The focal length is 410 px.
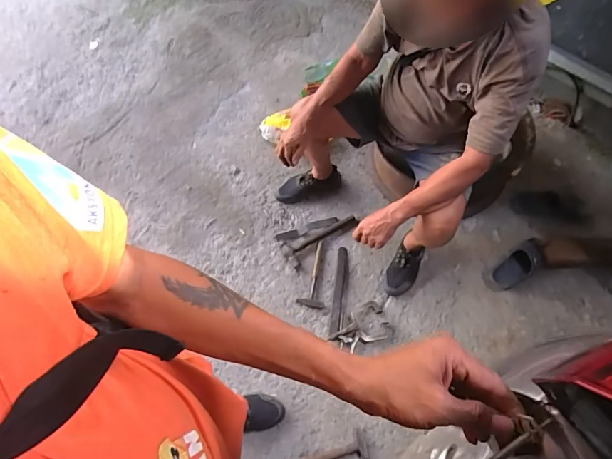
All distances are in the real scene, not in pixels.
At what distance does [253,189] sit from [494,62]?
1.013 meters

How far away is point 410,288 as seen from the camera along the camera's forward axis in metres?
1.494

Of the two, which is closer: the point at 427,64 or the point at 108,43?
the point at 427,64

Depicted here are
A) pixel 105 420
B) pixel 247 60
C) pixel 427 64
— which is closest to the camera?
pixel 105 420

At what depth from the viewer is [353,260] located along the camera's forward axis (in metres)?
1.535

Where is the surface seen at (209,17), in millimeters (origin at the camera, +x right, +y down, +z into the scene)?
(-492, -1084, 2094)

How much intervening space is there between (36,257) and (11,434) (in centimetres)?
9.2

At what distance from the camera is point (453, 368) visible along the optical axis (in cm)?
34.1

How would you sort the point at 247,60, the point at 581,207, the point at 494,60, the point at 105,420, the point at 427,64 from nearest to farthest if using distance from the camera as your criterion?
the point at 105,420, the point at 494,60, the point at 427,64, the point at 581,207, the point at 247,60

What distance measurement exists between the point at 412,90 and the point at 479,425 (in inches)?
40.16

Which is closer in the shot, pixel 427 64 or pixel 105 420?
pixel 105 420

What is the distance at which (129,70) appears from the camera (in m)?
2.083

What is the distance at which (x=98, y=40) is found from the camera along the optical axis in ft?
7.180

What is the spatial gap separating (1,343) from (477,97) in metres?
1.077

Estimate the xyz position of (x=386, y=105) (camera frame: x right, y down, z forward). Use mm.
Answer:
(245, -379, 1248)

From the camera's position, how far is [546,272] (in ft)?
4.853

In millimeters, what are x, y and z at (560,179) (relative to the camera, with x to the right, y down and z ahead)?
(1103, -218, 1777)

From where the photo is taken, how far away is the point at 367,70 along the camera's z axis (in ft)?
4.113

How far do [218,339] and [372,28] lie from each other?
1017 mm

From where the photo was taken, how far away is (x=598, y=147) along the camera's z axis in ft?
5.718

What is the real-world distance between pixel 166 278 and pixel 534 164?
178.5cm

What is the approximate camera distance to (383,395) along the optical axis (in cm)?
33.6

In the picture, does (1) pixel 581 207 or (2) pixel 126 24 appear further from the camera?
(2) pixel 126 24
